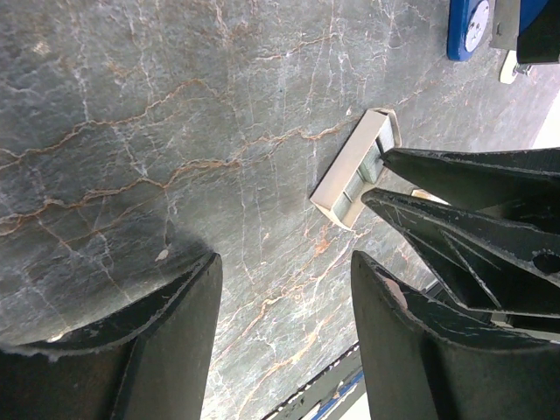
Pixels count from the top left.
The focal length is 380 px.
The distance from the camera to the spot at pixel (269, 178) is 15.6 centimeters.
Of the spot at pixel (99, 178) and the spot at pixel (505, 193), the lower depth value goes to the spot at pixel (99, 178).
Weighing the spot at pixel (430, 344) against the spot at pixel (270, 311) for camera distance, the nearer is the spot at pixel (430, 344).
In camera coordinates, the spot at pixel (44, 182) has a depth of 9.3 centimeters.
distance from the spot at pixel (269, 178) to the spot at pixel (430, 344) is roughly 10.3 centimeters
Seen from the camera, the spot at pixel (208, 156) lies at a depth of 12.7 centimeters.
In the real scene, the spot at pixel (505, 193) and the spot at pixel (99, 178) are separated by 16.4 centimeters, point to point.
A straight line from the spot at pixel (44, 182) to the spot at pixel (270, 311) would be 13.6 centimeters long.
